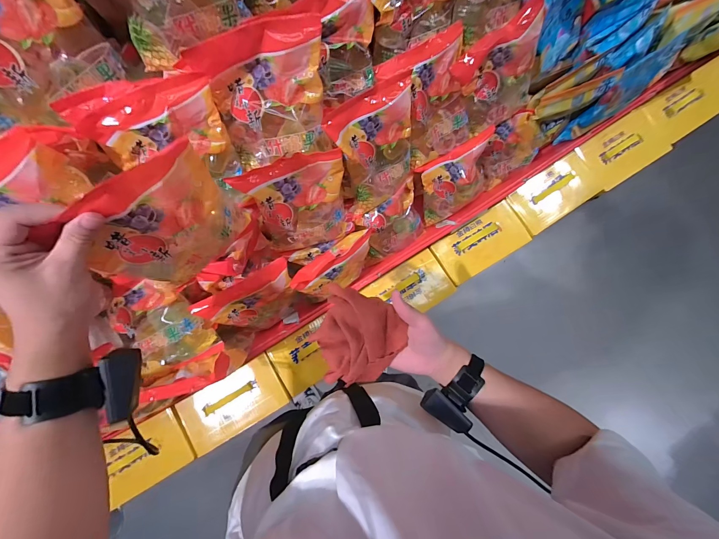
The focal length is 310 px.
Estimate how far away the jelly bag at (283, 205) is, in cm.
51.4
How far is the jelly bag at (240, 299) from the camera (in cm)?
58.5
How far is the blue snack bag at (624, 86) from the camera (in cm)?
69.7
